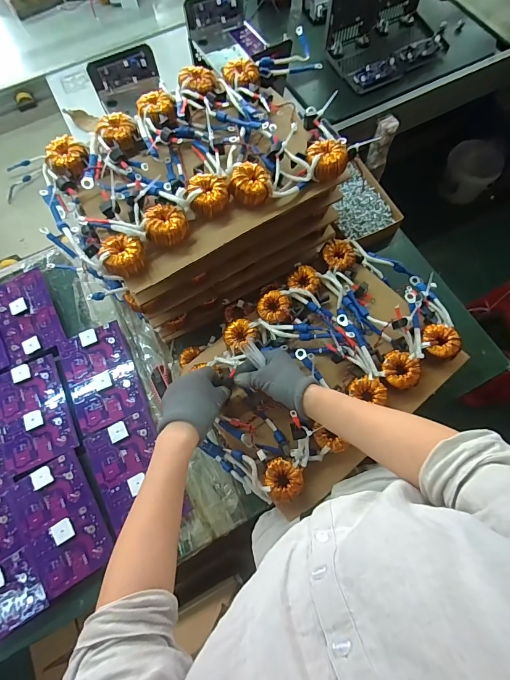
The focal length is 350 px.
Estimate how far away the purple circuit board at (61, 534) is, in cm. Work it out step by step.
Edges: (37, 468), (85, 578)
Physical span ≈ 20.4 cm
Span in the image = sqrt((85 - 37)^2 + (578 - 468)^2) = 120 px
Distance from the camera = focal length * physical span / span in the image = 350 * 20.4 / 120 = 59.5 cm
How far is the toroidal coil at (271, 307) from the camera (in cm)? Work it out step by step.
Edges: (274, 289), (274, 324)
Physical span ≈ 6.2 cm
Span in the image = 324 - 289 = 35 px
Distance from the camera = focal length * physical span / span in the image = 350 * 6.2 / 35 = 62.0 cm
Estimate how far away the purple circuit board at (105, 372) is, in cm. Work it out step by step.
Edges: (87, 329), (114, 423)
Physical span ≈ 19.2 cm
Span in the image = sqrt((114 - 87)^2 + (423 - 329)^2) = 98 px
Distance from the camera = focal length * physical span / span in the image = 350 * 19.2 / 98 = 68.6 cm
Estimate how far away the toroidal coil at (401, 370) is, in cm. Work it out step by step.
Edges: (399, 350), (399, 390)
Physical span ≈ 6.4 cm
Span in the image = 390 - 350 = 40 px
Distance from the camera = focal length * physical span / span in the image = 350 * 6.4 / 40 = 56.0 cm
